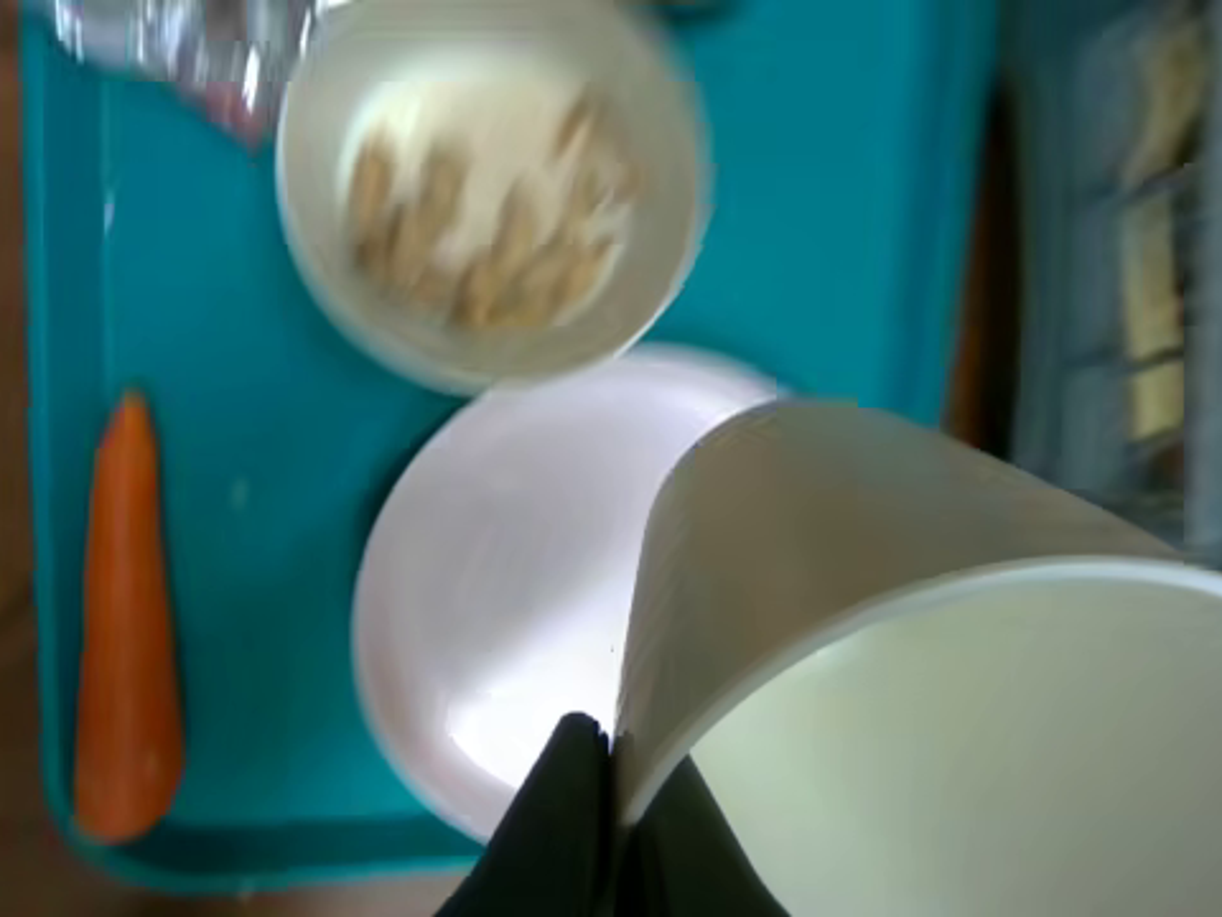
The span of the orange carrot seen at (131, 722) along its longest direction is 14.0 cm.
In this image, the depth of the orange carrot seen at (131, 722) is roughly 25.3 cm.
